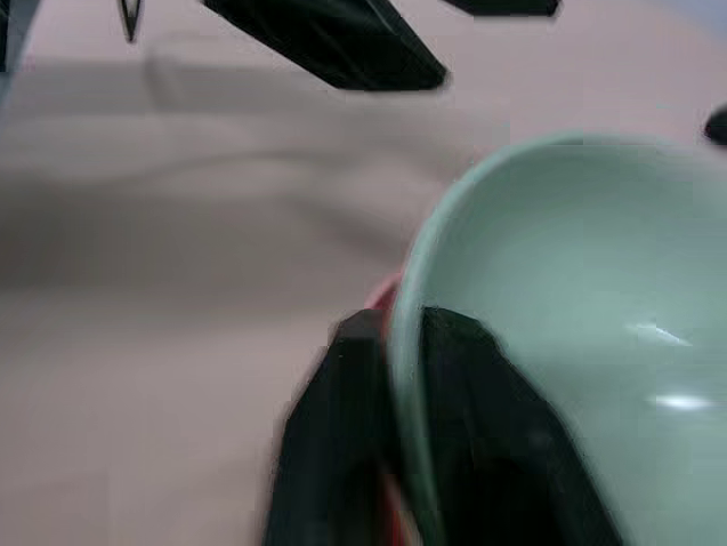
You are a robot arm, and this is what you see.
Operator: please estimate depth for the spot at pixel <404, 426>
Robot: Close to 6.8 centimetres.
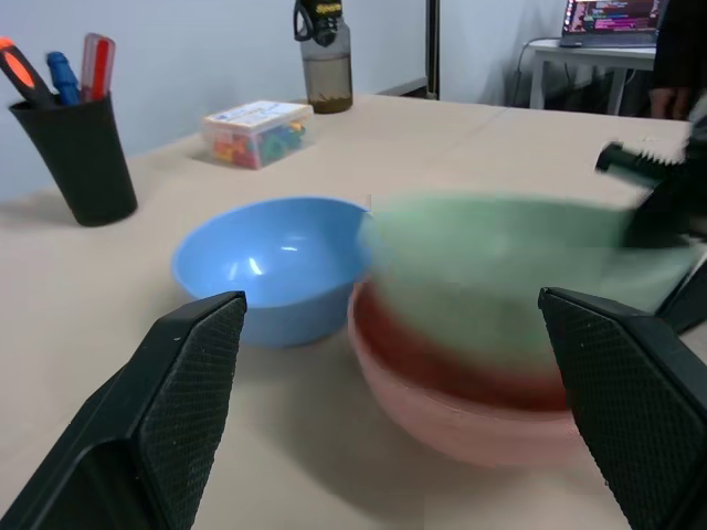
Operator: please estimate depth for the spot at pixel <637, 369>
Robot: Close to 6.8 centimetres.
